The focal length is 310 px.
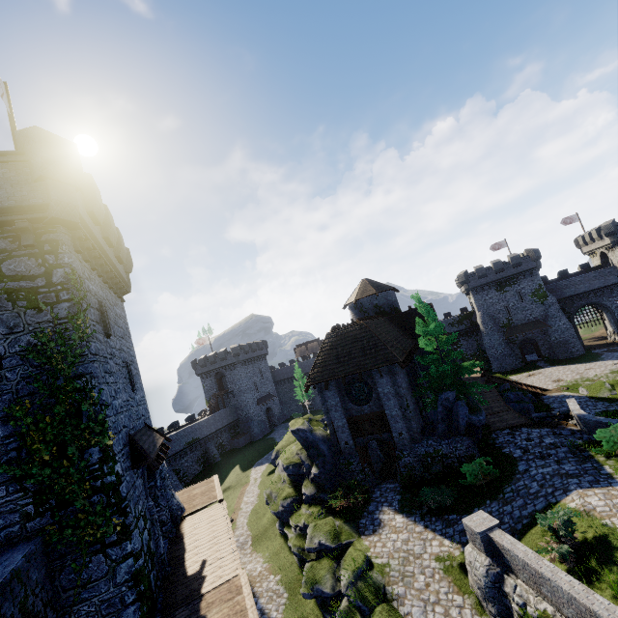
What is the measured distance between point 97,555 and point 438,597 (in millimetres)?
12754

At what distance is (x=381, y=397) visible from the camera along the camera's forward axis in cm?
2039

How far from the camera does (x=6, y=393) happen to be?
9656 millimetres

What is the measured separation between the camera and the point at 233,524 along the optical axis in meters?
27.2

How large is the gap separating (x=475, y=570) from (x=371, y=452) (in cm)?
1115

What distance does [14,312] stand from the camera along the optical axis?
10.2 m

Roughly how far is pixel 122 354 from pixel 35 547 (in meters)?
8.40

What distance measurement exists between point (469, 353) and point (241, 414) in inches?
1676

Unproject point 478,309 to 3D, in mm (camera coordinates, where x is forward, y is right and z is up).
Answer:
(51500, 28245, -80)

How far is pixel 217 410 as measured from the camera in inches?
2147

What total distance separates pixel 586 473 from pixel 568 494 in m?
1.68

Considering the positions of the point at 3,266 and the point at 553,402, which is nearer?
the point at 3,266

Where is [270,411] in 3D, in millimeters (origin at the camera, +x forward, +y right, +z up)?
(62000, -7653, -20634)

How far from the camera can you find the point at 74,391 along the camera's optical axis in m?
10.2

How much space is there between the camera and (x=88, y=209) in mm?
13227

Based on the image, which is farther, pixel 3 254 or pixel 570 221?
pixel 570 221

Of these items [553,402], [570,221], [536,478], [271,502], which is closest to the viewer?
[536,478]

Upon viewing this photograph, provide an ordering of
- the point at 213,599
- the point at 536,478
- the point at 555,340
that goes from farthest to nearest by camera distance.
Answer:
1. the point at 555,340
2. the point at 536,478
3. the point at 213,599

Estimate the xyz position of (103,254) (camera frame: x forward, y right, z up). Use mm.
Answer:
(15117, -10039, 2669)

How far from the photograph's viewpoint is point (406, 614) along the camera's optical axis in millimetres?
12211

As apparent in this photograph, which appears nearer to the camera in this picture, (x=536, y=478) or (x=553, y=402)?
(x=536, y=478)

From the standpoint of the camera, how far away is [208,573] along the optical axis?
11.8 m

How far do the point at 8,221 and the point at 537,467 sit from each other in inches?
942
